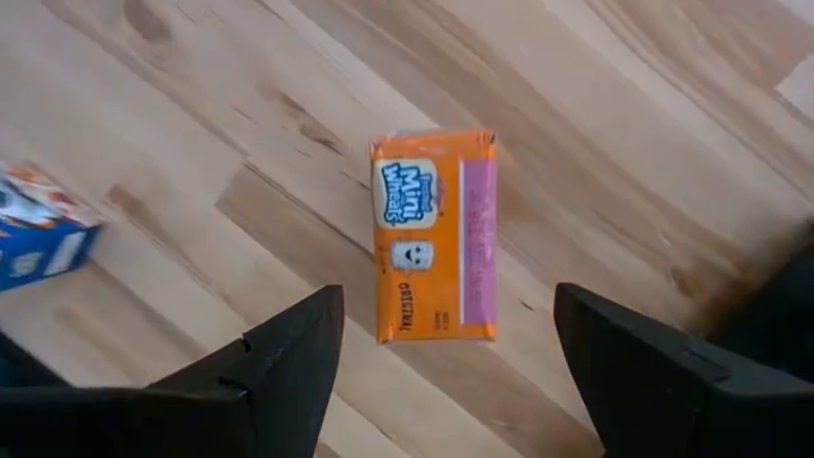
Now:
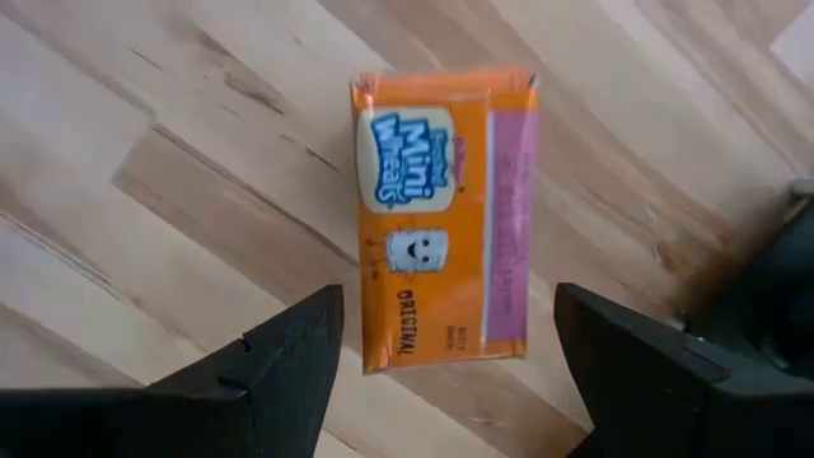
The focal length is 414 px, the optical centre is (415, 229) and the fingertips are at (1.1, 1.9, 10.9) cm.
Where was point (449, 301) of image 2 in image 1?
[436, 293]
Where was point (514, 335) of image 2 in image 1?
[485, 321]
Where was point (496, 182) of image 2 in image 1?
[466, 209]
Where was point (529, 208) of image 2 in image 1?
[493, 228]
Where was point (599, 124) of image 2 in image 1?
[610, 161]
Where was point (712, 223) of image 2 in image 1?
[727, 251]
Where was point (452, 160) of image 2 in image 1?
[435, 194]
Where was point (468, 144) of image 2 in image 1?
[447, 183]
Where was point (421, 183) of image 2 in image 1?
[414, 209]
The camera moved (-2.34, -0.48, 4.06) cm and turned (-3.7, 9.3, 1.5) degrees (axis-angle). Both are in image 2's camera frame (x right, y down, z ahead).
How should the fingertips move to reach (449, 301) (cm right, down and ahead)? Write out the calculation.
Match in image 1: (436, 293)
Lens distortion: small
Corrected for the turn = (436, 293) rotated by (3.7, -9.3, -1.5) degrees = (370, 266)
Parallax in x = 370 − 449 = -79 px
Pixels from centre = 370 − 415 = -45 px
Depth = (focal length × move right − pixels from centre × move ahead) / parallax = (414 × (-2.34) − (-45) × 4.06) / (-79) = (-968.76 − (-182.7)) / (-79) = -786.06 / (-79) = 10.0 cm
Right of the camera = (x − centre x) × depth / focal length = (449 − 415) × 10.0 / 414 = 0.8 cm
Down from the camera = (y − centre y) × depth / focal length = (301 − 229) × 10.0 / 414 = 1.7 cm
From the fingertips = (right, down, depth) − fingertips = (0.8, 1.7, 10.0) − (1.1, 1.9, 10.9) = (-0.3, -0.2, -0.9) cm
Between the fingers? yes
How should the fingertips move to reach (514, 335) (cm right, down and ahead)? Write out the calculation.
Match in image 1: (485, 321)
Lens distortion: small
Corrected for the turn = (485, 321) rotated by (3.7, -9.3, -1.5) degrees = (419, 291)
Parallax in x = 419 − 514 = -95 px
Pixels from centre = 419 − 415 = 4 px
Depth = (focal length × move right − pixels from centre × move ahead) / parallax = (414 × (-2.34) − 4 × 4.06) / (-95) = (-968.76 − 16.24) / (-95) = -985 / (-95) = 10.4 cm
Right of the camera = (x − centre x) × depth / focal length = (514 − 415) × 10.4 / 414 = 2.5 cm
Down from the camera = (y − centre y) × depth / focal length = (335 − 229) × 10.4 / 414 = 2.7 cm
From the fingertips = (right, down, depth) − fingertips = (2.5, 2.7, 10.4) − (1.1, 1.9, 10.9) = (1.4, 0.8, -0.5) cm
Between the fingers? yes
